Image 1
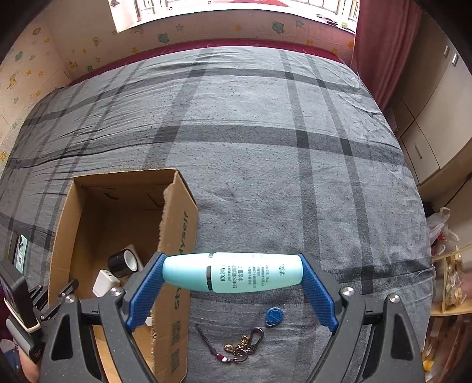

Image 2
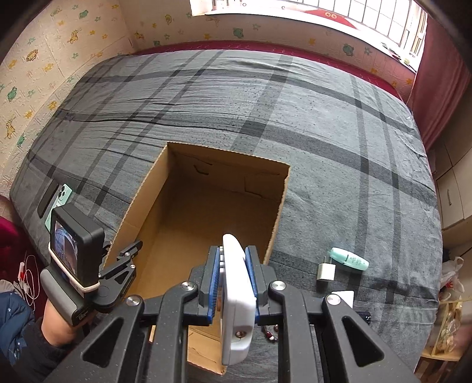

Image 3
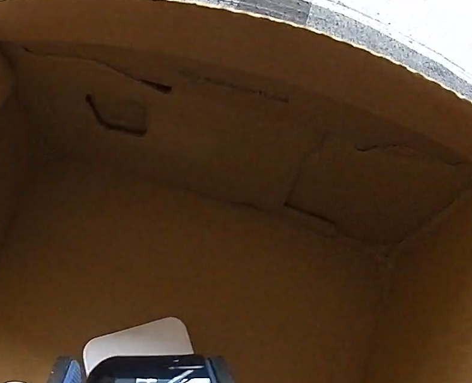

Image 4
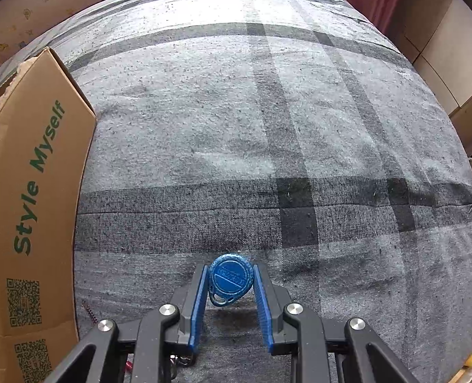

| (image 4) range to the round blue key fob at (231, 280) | 4.4 inches |
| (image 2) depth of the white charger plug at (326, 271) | 10.8 inches |
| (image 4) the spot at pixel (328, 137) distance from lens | 7.2 inches |
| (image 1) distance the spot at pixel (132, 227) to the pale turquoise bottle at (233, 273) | 10.7 inches |
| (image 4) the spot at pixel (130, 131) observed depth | 7.3 inches |
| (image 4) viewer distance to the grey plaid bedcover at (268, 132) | 7.3 inches |
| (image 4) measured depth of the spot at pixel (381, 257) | 5.6 inches |
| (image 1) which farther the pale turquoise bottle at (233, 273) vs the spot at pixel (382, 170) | the spot at pixel (382, 170) |
